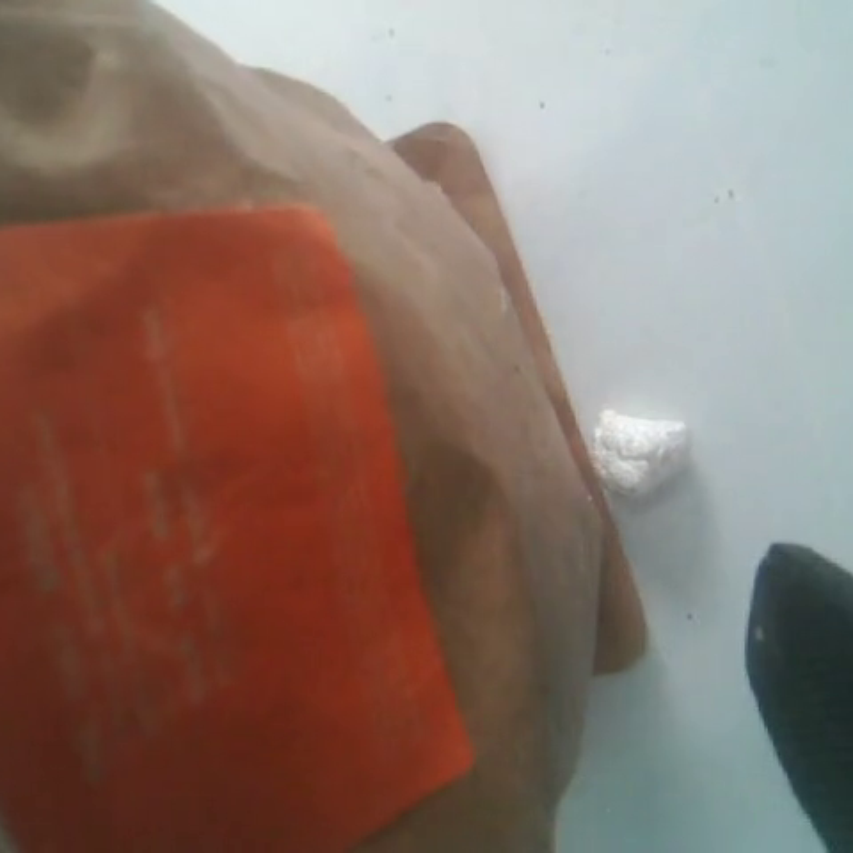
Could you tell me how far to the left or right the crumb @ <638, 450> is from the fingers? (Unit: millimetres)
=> right by 51 millimetres
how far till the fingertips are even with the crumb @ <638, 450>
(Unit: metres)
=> 0.061 metres
